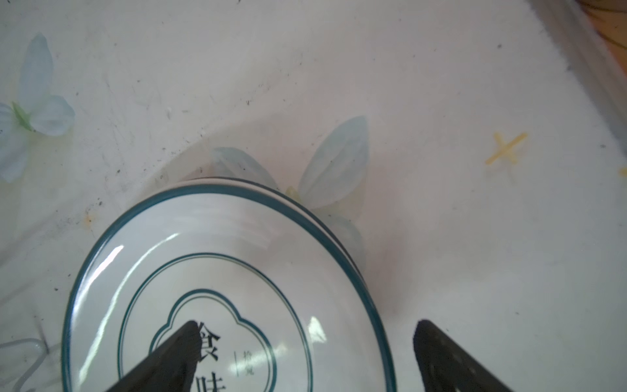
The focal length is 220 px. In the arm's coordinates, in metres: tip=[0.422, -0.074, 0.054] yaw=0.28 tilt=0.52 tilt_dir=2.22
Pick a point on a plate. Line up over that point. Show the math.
Plate: pixel (218, 255)
Going straight down, the gripper lands at: (311, 316)
Gap right in the image ≈ -0.052 m
Gap up in the image ≈ 0.026 m
Image right, in the arm's axes = (cos(yaw), sin(yaw)) = (cos(0.28), sin(0.28)) = (0.961, 0.276)
Image up, in the arm's axes = (-sin(yaw), cos(yaw)) = (-0.276, 0.961)
Move = gap right * image right + gap up * image up = -0.052 * (0.961, 0.276) + 0.026 * (-0.276, 0.961) = (-0.057, 0.011) m
Goal = tip + move = (0.422, -0.074) + (-0.057, 0.011) = (0.365, -0.063) m
Length of the move = sqrt((-0.057)^2 + 0.011^2) = 0.058 m
Lined up to begin with (within 0.02 m)? 0.058 >= 0.02, so no
